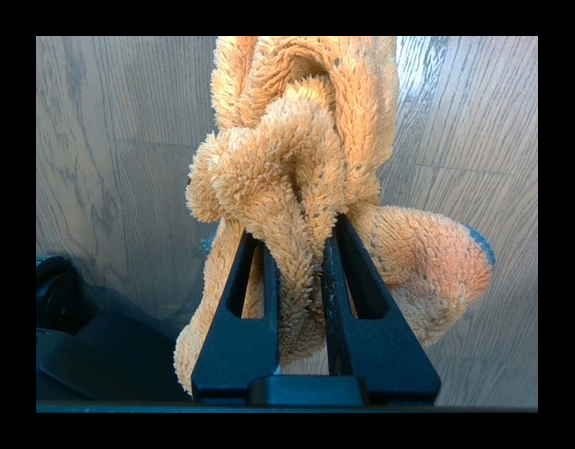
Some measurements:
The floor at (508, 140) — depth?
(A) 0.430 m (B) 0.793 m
A
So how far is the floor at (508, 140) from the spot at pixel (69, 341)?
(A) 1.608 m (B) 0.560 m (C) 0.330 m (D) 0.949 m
B
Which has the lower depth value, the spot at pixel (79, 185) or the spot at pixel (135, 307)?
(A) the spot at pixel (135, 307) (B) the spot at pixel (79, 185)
B
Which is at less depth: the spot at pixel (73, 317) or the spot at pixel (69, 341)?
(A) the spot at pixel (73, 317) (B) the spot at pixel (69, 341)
B
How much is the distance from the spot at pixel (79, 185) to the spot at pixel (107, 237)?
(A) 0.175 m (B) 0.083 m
B
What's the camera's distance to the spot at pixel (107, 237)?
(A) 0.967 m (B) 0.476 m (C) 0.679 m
B
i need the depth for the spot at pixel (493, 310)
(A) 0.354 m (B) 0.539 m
B
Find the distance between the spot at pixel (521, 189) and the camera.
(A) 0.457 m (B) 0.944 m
A
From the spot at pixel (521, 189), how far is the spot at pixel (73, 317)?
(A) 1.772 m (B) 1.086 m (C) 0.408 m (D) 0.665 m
D
